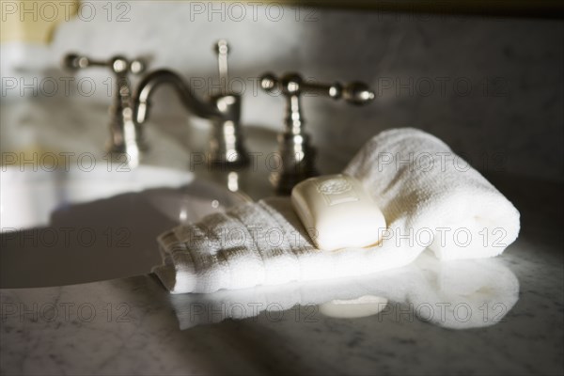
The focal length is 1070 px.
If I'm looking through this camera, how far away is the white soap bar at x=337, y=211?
about 0.869 meters
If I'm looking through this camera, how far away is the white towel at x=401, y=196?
about 0.895 meters
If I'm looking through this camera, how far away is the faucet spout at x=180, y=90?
about 1.139 meters
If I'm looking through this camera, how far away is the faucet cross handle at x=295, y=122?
about 1.079 meters
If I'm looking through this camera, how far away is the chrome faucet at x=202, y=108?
about 1.153 meters
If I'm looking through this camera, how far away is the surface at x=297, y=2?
about 1.236 meters
